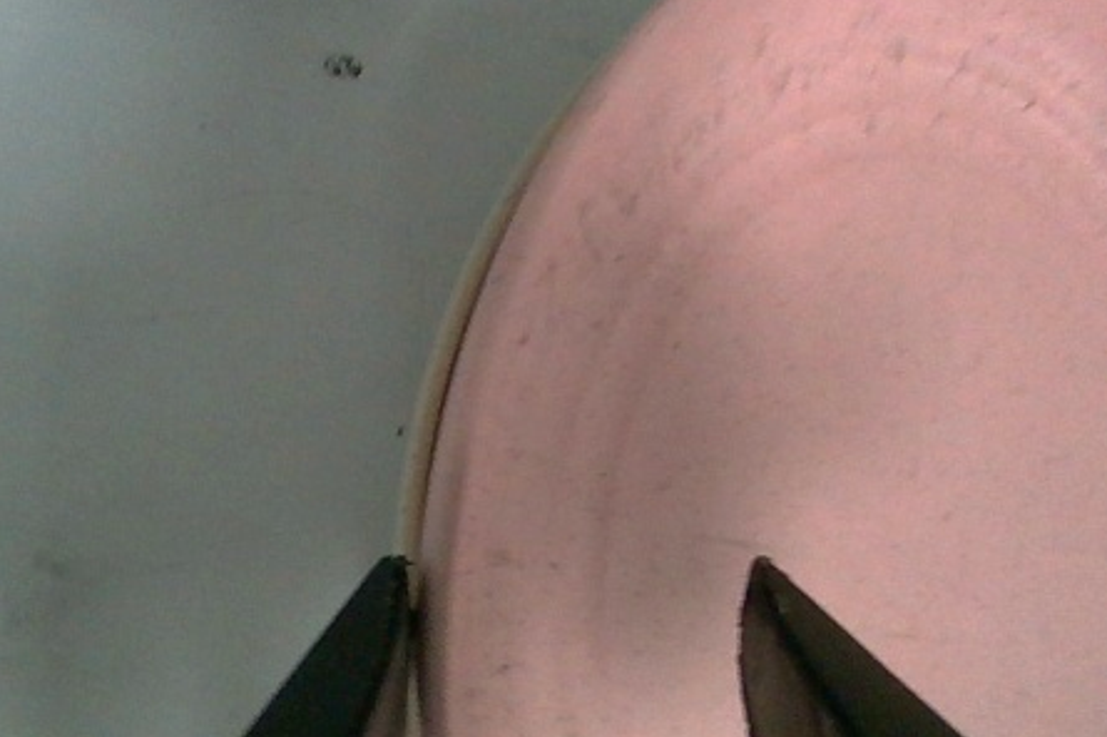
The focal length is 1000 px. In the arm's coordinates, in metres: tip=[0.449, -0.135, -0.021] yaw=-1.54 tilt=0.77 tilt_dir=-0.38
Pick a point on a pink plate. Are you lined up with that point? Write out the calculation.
Pink plate: at (874, 285)
Where the gripper would land, going straight down: (490, 559)
Gap right in the image ≈ 0.077 m
Gap up in the image ≈ 0.046 m
Image right, in the arm's axes = (cos(yaw), sin(yaw)) = (cos(-1.54), sin(-1.54)) = (0.031, -1.000)
Image up, in the arm's axes = (-sin(yaw), cos(yaw)) = (1.000, 0.031)
Move = gap right · image right + gap up · image up = 0.077 · (0.031, -1.000) + 0.046 · (1.000, 0.031) = (0.048, -0.076) m
New position = tip + move = (0.449, -0.135) + (0.048, -0.076) = (0.497, -0.211) m
Length of the move = √(0.048² + (-0.076)²) = 0.090 m
Lined up (within 0.02 m)? 0.090 ≥ 0.02, so no
